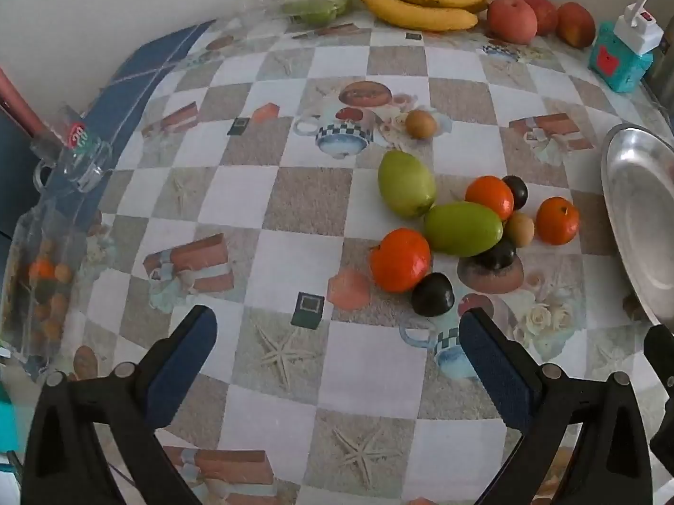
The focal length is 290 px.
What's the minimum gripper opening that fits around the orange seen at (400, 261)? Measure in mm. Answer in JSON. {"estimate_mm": 39}
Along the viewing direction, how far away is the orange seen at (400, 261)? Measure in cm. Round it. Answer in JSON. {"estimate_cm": 16}
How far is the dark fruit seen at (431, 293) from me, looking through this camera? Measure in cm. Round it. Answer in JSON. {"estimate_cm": 16}
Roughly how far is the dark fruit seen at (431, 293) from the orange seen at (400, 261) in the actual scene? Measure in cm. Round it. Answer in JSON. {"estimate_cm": 3}
